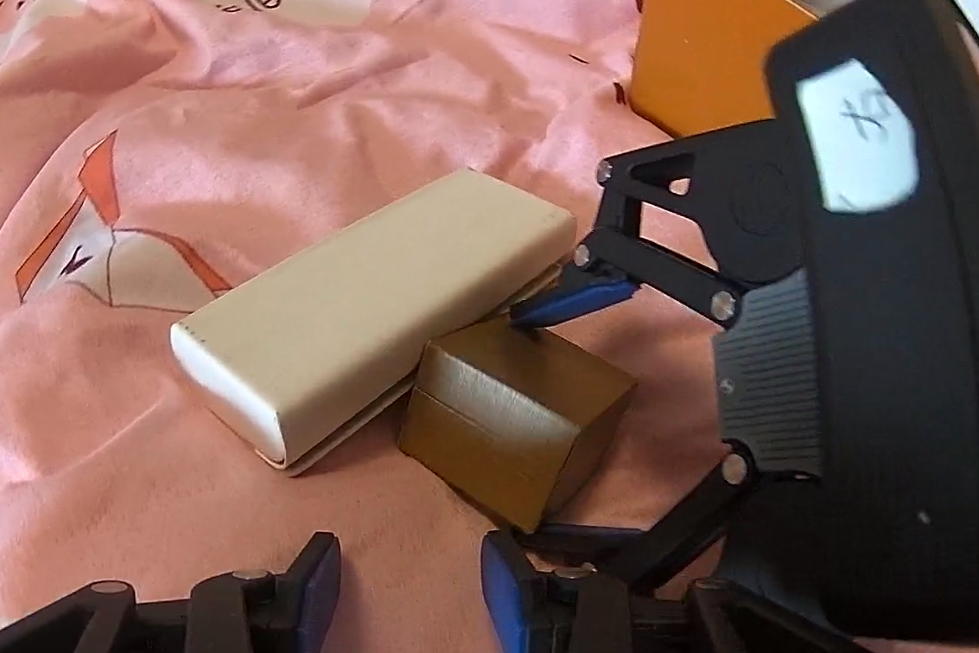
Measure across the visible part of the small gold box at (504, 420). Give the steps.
Real size: about 5.7 cm
Edge pixels: (464, 498), (550, 334)
Size in pixels = sqrt((550 - 464)^2 + (498 - 334)^2) = 185 px
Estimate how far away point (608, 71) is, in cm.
30.7
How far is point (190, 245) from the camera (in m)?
0.227
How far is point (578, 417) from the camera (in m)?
0.164
